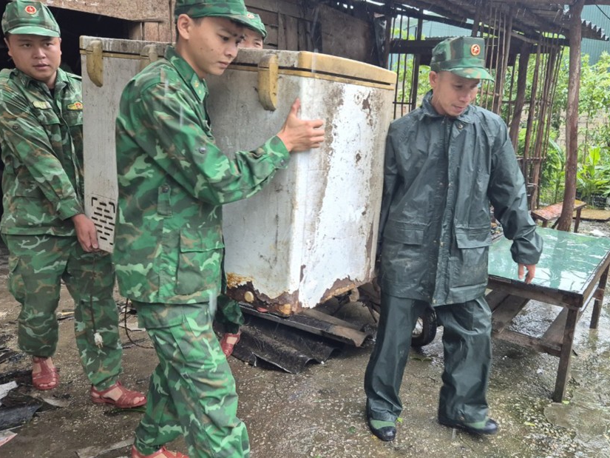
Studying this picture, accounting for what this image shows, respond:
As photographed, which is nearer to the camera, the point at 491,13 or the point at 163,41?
the point at 163,41

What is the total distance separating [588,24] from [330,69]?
262 inches

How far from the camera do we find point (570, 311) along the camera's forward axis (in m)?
3.04

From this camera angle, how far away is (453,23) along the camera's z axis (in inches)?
269

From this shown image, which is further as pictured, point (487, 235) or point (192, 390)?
point (487, 235)

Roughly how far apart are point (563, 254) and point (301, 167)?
288 cm

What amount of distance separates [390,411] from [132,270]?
1612 millimetres

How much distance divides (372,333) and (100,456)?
1.99m

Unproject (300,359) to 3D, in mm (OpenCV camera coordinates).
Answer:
(-27, 854, 3446)

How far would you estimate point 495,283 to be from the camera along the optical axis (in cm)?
324

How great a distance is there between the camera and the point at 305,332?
12.3 ft

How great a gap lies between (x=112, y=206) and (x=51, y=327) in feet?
3.40

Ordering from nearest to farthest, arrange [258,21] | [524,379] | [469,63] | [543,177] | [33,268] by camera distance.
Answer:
1. [258,21]
2. [469,63]
3. [33,268]
4. [524,379]
5. [543,177]

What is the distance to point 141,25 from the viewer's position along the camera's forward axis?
4346mm

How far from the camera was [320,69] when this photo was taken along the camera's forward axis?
182cm

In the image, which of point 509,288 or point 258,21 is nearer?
point 258,21

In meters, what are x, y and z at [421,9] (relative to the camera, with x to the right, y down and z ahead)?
(1.53, -2.86, 6.81)

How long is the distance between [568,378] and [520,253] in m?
1.28

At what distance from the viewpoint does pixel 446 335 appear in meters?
2.76

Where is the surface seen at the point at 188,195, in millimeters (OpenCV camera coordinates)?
(-405, -116, 1868)

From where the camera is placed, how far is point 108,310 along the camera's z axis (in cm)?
291

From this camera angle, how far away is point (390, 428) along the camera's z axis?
9.00 ft

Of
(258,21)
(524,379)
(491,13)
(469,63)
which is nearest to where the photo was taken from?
(258,21)
